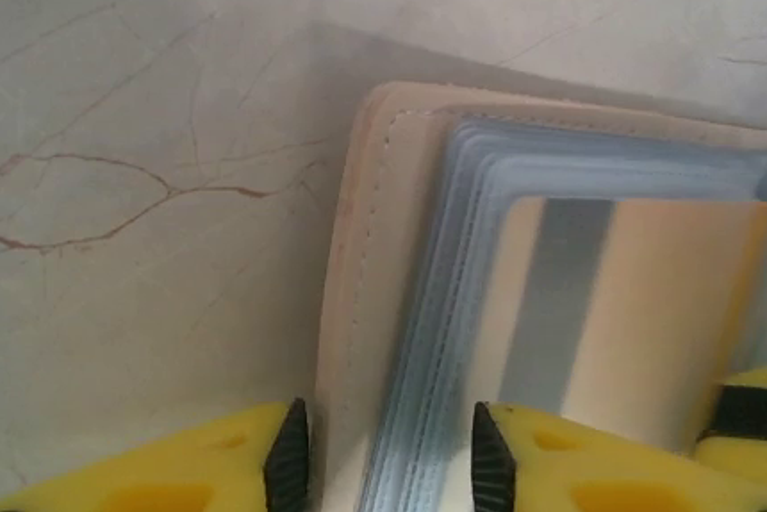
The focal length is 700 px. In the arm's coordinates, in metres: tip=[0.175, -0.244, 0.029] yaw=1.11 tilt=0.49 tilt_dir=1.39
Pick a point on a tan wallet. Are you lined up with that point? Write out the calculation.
Tan wallet: at (361, 263)
Where the gripper would land: (370, 413)
Offset right in the picture ≈ 0.000 m
Offset up in the picture ≈ 0.022 m
Picture right, in the arm's axes = (cos(yaw), sin(yaw)) = (cos(1.11), sin(1.11)) = (0.445, 0.896)
Picture up, in the arm's axes = (-sin(yaw), cos(yaw)) = (-0.896, 0.445)
Move = offset right · picture right + offset up · picture up = 0.000 · (0.445, 0.896) + 0.022 · (-0.896, 0.445) = (-0.020, 0.010) m
Goal = tip + move = (0.175, -0.244) + (-0.020, 0.010) = (0.155, -0.234) m
Length of the move = √((-0.020)² + 0.010²) = 0.022 m
Lined up (within 0.02 m)? 0.022 ≥ 0.02, so no
